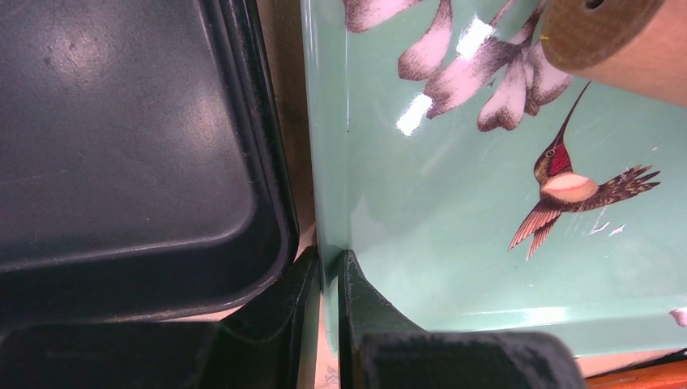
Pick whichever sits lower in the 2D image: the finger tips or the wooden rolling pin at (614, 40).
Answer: The finger tips.
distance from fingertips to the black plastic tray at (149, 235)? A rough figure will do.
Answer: Approximately 7 cm.
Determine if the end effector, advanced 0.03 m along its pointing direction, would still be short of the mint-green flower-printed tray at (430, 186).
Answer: No.
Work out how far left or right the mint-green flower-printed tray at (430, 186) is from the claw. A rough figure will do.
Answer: Right 4 cm.
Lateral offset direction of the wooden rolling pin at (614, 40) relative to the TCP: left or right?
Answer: Right.
